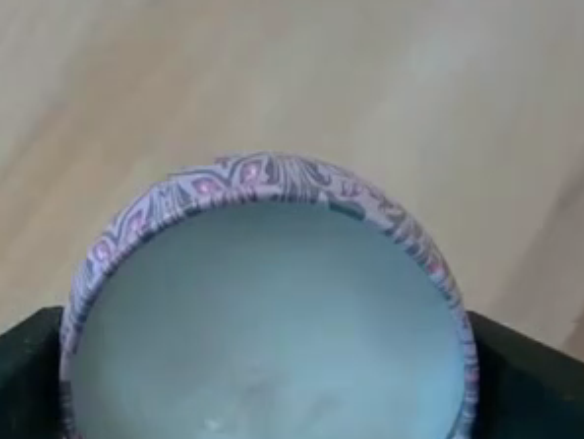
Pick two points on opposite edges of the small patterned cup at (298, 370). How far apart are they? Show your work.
Physical size ~ 5.7 cm
Edges: (61, 370), (476, 370)
Size in pixels = 476 - 61 = 415 px
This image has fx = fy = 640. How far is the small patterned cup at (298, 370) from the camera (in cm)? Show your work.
Depth = focal length * physical size / size in pixels = 640 * 5.7 / 415 = 8.8 cm
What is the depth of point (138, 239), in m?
0.082
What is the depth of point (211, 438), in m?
0.098
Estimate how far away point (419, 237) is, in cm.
8.3
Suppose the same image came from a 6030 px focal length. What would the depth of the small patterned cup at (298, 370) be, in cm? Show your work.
Depth = focal length * physical size / size in pixels = 6030 * 5.7 / 415 = 82.8 cm
